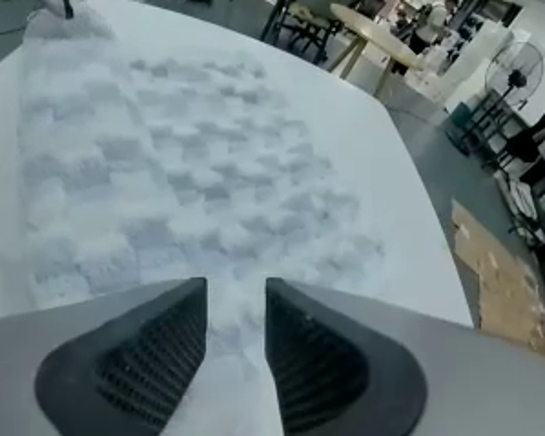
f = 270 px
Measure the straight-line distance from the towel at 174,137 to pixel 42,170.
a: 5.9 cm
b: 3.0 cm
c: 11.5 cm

c

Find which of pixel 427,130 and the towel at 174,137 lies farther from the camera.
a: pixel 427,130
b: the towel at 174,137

a

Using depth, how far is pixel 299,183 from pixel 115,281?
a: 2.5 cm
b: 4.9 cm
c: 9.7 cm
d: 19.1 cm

d

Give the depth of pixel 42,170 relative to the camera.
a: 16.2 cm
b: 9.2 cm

a

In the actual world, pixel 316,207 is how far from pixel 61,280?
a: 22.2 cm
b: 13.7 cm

a

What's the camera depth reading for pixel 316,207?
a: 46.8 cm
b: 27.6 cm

b

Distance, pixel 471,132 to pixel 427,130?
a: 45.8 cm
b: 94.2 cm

b

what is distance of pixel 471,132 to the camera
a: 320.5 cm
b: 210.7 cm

a

